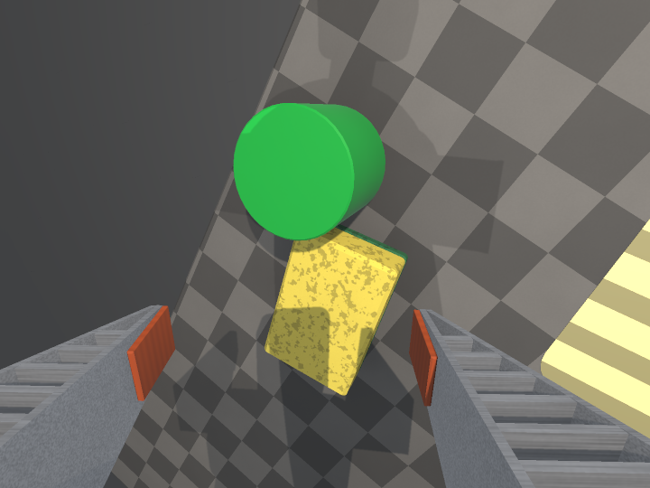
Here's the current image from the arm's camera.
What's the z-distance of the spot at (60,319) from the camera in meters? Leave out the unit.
1.809
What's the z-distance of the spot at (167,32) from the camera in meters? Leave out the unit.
1.103
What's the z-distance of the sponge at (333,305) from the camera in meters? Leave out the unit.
0.198
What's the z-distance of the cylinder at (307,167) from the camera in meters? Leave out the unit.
0.157
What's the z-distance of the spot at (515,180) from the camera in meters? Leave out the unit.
0.171
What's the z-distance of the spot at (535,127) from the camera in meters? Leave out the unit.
0.162
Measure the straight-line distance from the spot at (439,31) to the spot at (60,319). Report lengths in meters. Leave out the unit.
2.146
